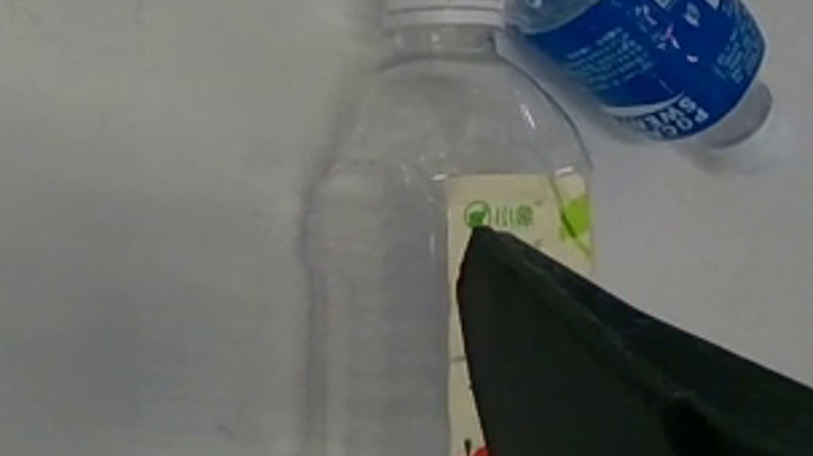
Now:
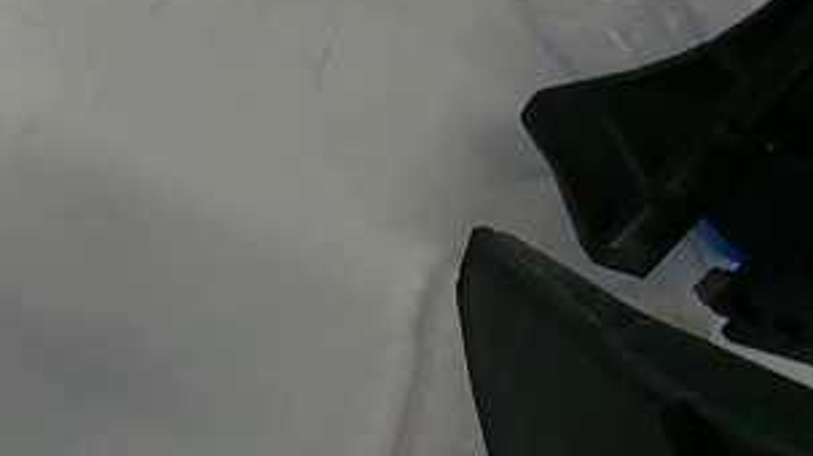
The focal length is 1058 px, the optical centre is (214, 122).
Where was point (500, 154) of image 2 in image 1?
[350, 52]
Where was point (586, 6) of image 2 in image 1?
out of view
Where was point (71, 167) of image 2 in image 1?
out of view
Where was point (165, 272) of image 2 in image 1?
[21, 256]
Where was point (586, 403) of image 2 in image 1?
on the gripper
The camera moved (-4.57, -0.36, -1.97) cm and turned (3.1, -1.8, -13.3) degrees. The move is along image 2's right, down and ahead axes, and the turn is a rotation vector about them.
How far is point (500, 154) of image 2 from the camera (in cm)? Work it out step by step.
In image 1: (350, 52)
Lens distortion: small
Without the rotation = (350, 52) rotated by (-3.1, 1.8, 13.3) degrees = (389, 146)
Disparity in x = 389 - 500 = -111 px
Pixels from centre = 389 - 214 = 175 px
Depth = (focal length * move right - pixels from centre * move ahead) / disparity = (1058 * (-4.57) - 175 * (-1.97)) / (-111) = (-4835.06 - (-344.75)) / (-111) = -4490.31 / (-111) = 40.5 cm
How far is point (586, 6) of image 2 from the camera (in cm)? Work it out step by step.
In image 1: out of view, so can't triangulate
Depth by eye: about 41.5 cm
